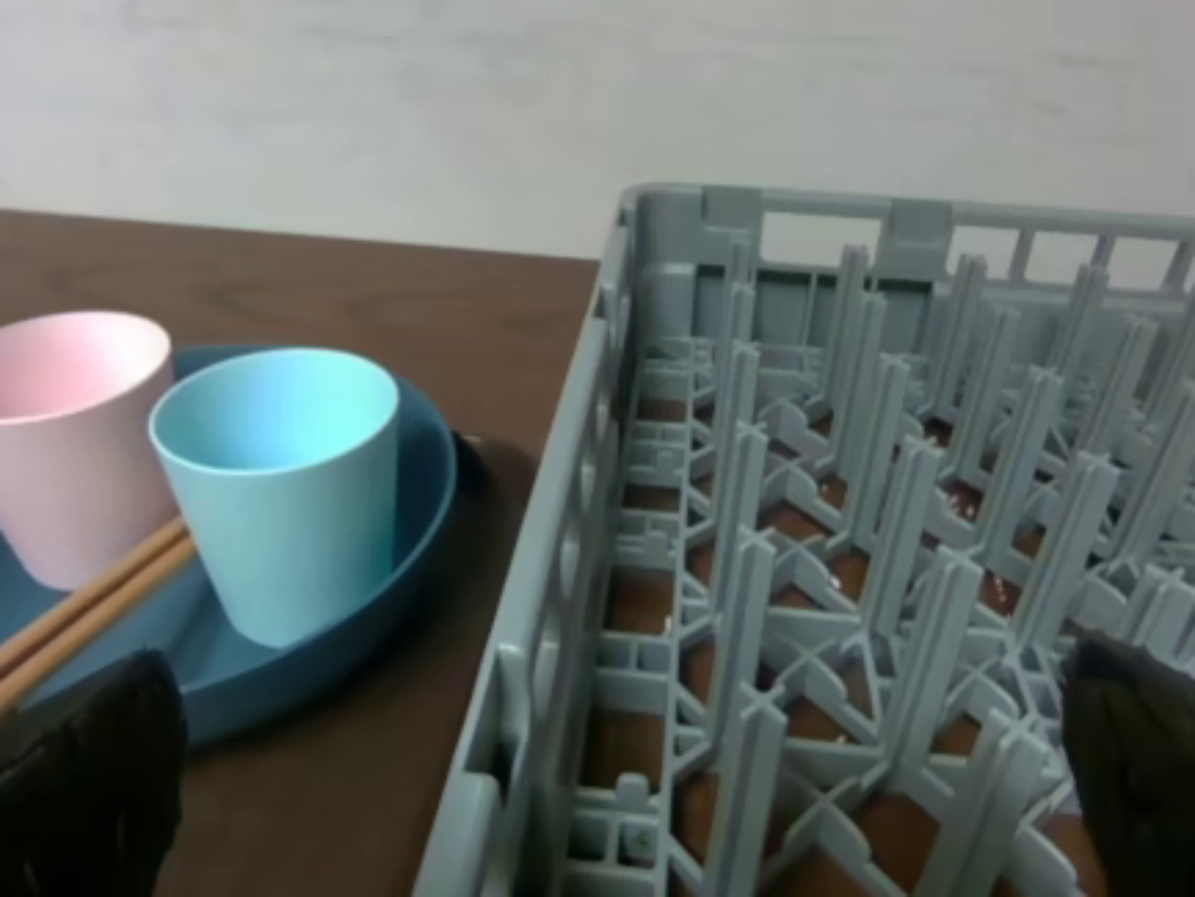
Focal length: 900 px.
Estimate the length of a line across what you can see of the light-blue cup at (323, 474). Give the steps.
Actual size ~ 6.5 cm
Endpoints: (192, 530), (395, 444)
Size in the image = sqrt((395 - 192)**2 + (530 - 444)**2) = 220 px
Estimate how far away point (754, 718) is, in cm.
19.2
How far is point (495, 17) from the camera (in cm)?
54.7
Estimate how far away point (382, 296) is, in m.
0.56
